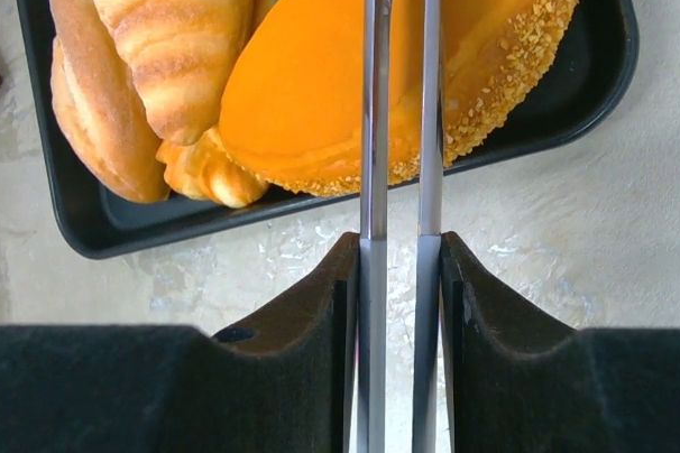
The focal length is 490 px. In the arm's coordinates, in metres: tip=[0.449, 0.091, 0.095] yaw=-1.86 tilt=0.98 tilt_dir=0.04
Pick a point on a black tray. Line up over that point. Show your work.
Black tray: at (595, 61)
Spot straight below the gripper: (479, 226)
Error right in the image ≈ 0.051 m
Error up in the image ≈ 0.068 m
Image right, in the arm's axes = (cos(yaw), sin(yaw)) = (cos(-1.86), sin(-1.86)) = (-0.285, -0.958)
Image up, in the arm's axes = (-sin(yaw), cos(yaw)) = (0.958, -0.285)
Move = error right × image right + error up × image up = 0.051 × (-0.285, -0.958) + 0.068 × (0.958, -0.285) = (0.051, -0.068) m
Target = tip + move = (0.449, 0.091) + (0.051, -0.068) = (0.500, 0.023) m
Length of the move = √(0.051² + (-0.068)²) = 0.085 m
Lined up already (within 0.02 m)? 0.085 ≥ 0.02, so no
